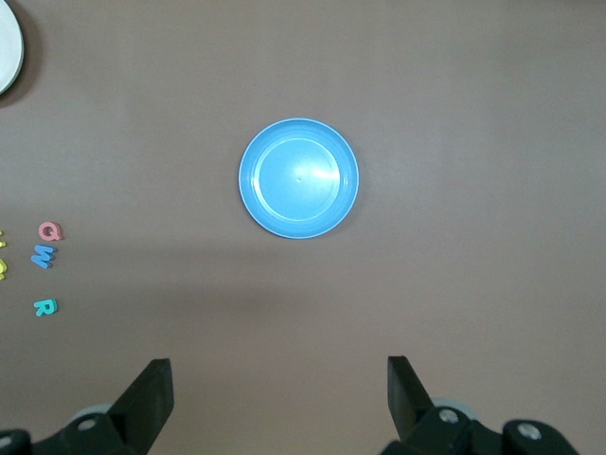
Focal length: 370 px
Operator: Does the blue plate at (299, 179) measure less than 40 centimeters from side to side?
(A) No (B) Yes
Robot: B
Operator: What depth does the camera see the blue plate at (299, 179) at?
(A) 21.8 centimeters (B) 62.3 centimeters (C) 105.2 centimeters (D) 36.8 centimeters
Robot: B
